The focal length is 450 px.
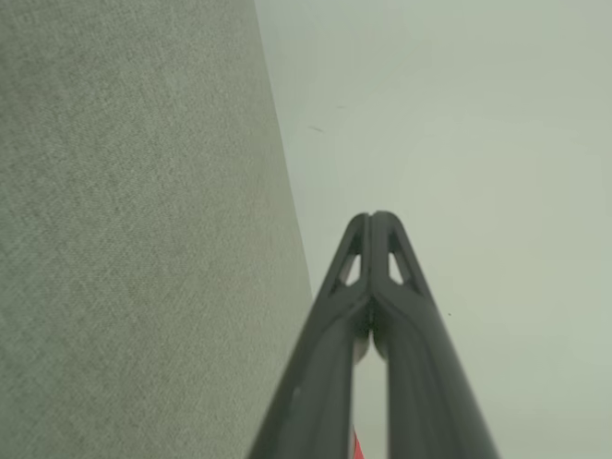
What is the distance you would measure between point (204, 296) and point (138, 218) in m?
0.095

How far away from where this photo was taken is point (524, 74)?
1.658ft

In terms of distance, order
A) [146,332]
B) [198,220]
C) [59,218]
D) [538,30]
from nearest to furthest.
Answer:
[59,218]
[146,332]
[198,220]
[538,30]

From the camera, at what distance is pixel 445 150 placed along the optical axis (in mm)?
569

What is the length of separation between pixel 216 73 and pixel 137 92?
11.4 centimetres

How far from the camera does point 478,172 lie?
565mm

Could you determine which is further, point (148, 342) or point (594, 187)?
point (594, 187)

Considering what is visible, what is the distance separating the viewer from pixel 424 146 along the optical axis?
578mm

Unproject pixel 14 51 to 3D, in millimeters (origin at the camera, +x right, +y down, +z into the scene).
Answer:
(-100, -62, 164)

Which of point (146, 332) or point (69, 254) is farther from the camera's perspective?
point (146, 332)

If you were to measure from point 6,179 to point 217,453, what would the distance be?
25.7cm

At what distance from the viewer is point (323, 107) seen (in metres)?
0.590

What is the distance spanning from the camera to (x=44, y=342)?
0.602ft

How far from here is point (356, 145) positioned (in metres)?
0.605

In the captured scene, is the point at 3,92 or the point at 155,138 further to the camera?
the point at 155,138

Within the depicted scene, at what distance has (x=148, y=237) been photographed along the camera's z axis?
0.816 feet

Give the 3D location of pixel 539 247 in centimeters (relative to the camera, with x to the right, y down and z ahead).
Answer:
(32.8, 2.5, 59.4)

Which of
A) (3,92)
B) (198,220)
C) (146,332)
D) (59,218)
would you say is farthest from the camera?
(198,220)

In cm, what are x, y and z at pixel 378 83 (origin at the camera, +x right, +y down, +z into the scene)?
(9.3, -18.6, 56.0)

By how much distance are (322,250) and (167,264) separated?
1.459ft

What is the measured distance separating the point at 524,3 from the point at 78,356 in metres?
0.542

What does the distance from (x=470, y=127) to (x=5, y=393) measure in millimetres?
531

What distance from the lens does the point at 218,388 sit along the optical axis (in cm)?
34.2
